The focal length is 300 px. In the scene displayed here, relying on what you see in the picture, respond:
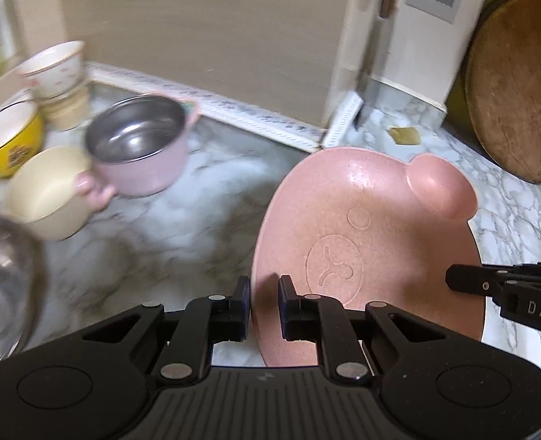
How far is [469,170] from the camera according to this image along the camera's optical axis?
1.384 feet

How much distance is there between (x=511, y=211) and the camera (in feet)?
1.236

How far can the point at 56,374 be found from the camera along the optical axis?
4.8 centimetres

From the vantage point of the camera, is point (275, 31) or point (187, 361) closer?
point (187, 361)

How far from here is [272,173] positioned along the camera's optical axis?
1.193 ft

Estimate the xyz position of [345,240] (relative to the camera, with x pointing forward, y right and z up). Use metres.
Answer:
(0.202, 0.052, -0.014)

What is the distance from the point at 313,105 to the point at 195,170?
16.3 centimetres

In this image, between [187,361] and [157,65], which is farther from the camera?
[157,65]

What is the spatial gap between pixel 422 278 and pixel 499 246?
0.819ft

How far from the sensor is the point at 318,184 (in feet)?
0.660

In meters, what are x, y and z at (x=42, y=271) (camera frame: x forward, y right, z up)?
(0.255, -0.248, -0.059)

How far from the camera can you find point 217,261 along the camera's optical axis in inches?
11.40

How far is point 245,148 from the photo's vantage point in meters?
0.363

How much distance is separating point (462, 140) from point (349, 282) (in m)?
0.463

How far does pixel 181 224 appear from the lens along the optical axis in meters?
0.311

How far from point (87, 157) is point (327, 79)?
257 millimetres

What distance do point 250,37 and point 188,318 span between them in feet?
0.905

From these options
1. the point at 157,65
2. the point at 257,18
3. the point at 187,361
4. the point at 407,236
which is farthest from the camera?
the point at 157,65

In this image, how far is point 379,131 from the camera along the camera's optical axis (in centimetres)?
44.8

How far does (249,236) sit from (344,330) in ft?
0.774

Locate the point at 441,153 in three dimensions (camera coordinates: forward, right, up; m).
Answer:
(0.435, 0.286, 0.108)

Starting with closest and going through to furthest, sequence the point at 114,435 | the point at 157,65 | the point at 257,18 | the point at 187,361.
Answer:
the point at 114,435, the point at 187,361, the point at 257,18, the point at 157,65

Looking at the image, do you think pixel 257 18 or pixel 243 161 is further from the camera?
pixel 243 161
